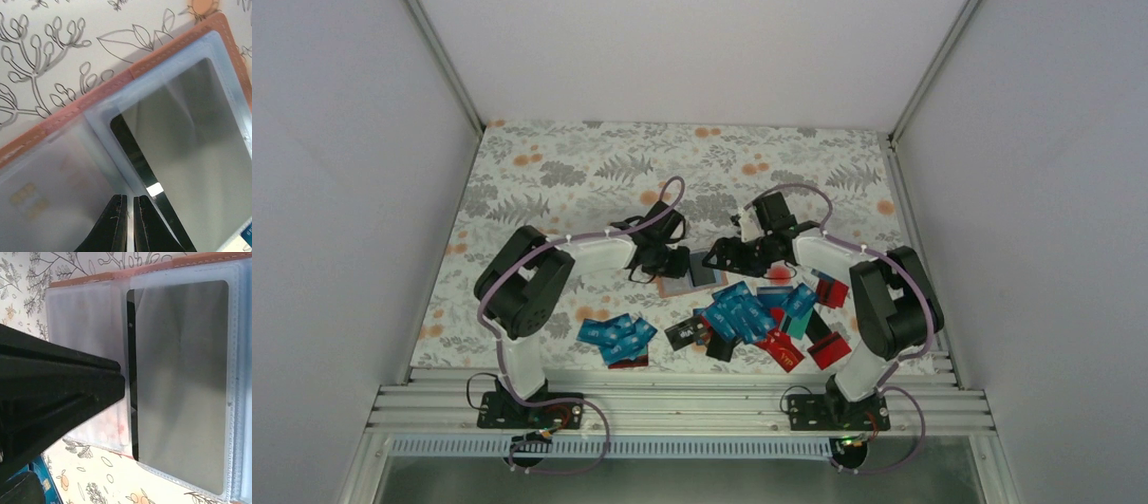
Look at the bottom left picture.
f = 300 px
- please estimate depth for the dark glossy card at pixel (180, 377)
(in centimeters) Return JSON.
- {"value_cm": 12.8}
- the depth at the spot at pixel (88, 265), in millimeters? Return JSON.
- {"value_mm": 182}
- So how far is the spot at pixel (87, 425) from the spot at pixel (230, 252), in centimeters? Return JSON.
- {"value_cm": 12.8}
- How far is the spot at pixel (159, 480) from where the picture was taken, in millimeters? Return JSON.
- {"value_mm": 165}
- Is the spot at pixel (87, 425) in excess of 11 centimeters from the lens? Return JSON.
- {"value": true}
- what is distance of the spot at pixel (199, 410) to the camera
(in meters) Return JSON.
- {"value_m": 0.123}
